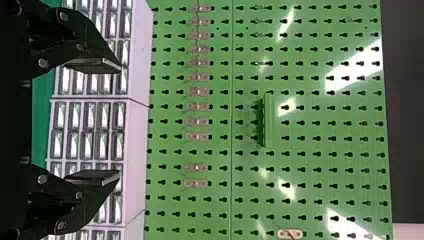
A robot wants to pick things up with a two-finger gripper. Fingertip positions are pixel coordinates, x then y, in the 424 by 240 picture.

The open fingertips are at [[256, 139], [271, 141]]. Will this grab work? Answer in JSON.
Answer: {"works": false, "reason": "off_balance"}

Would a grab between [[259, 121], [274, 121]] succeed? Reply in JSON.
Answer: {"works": true}

